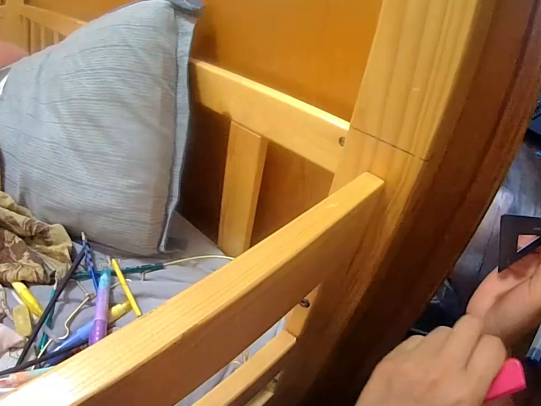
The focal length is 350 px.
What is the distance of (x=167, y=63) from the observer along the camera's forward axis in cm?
44.7

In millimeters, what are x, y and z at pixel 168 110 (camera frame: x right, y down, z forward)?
(-145, -129, 462)

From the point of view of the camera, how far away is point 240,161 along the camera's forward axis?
18.82 inches

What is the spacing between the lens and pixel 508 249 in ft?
0.67

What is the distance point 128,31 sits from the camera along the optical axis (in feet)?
1.41

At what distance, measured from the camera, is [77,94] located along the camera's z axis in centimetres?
44.7

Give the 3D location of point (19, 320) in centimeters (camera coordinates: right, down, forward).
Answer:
(-32.2, 15.7, 33.6)

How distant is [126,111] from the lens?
43.7 cm

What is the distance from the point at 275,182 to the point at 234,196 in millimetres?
65

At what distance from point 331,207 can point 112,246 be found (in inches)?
15.00

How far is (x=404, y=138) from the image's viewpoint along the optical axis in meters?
0.24

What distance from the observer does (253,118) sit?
0.43m

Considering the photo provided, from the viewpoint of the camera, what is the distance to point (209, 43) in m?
0.53

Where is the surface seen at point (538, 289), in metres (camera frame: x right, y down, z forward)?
(0.192, 0.067, 0.188)
